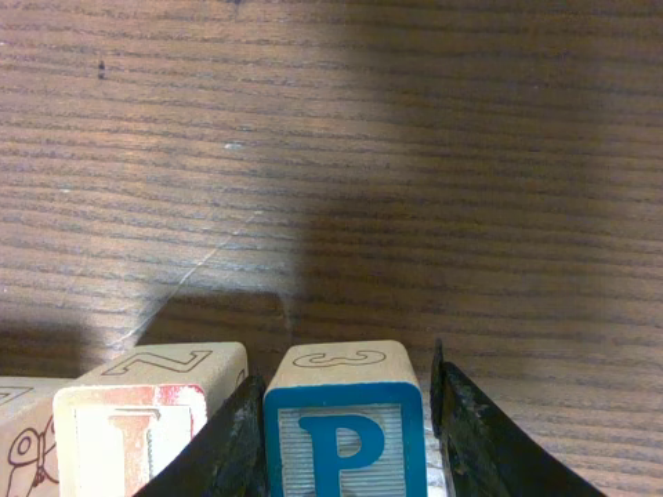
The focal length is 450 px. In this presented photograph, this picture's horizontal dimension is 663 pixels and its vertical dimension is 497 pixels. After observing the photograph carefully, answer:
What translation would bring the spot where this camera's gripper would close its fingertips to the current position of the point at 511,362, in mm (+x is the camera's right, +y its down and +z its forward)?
(42, -6, 14)

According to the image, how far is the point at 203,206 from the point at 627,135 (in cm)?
10.4

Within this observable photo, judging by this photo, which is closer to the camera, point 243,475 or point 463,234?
point 243,475

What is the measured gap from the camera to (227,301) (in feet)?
0.37

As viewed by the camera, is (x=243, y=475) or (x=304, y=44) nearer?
(x=243, y=475)

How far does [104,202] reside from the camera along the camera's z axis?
11.4cm

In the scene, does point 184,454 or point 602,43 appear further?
point 602,43

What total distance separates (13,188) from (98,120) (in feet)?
0.09

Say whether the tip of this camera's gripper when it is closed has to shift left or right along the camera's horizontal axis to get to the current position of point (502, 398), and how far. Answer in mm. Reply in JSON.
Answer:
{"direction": "right", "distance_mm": 40}

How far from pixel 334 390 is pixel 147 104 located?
83mm

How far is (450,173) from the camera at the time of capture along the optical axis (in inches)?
4.24

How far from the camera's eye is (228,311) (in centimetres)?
11.3

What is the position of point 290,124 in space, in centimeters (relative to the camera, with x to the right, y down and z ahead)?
(-1.0, -3.0, 11.0)

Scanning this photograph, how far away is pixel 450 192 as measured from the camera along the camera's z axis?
0.354 ft

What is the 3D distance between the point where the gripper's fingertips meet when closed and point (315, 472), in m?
0.02

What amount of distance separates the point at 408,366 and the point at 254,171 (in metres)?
0.06

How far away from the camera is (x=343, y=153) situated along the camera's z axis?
10.9 cm

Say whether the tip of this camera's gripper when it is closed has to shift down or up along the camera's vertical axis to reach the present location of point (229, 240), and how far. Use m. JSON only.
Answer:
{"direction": "up", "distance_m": 0.036}

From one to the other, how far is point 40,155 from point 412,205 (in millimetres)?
95

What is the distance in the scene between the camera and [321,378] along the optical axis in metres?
0.08

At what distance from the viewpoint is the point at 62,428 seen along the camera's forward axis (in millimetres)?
85

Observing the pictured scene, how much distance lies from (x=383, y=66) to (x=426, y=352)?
0.07 metres

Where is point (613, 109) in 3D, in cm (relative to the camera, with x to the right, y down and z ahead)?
(6.7, -3.3, 10.4)

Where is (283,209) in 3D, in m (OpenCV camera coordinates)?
(-0.012, -0.010, 0.111)

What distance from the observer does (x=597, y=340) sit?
10.7cm
